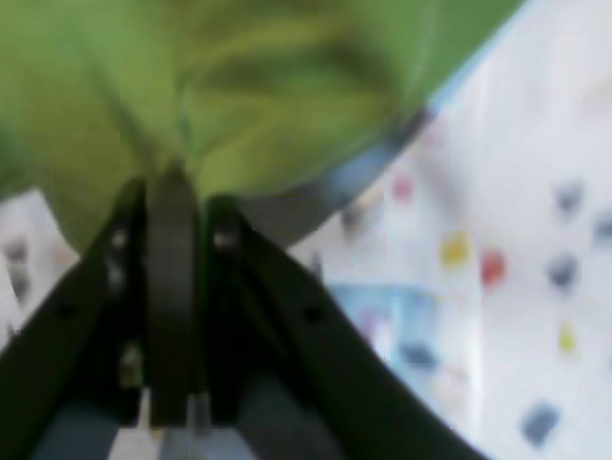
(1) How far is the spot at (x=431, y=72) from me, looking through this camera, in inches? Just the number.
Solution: 5.4
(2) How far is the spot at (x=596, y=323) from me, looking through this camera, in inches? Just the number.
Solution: 5.8
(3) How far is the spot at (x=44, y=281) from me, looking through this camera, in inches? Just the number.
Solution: 5.9
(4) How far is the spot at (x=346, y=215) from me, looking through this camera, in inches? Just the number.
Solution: 5.6
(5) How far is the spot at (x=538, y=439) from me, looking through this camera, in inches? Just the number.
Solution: 5.9
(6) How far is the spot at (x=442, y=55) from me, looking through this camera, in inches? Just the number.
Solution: 5.3
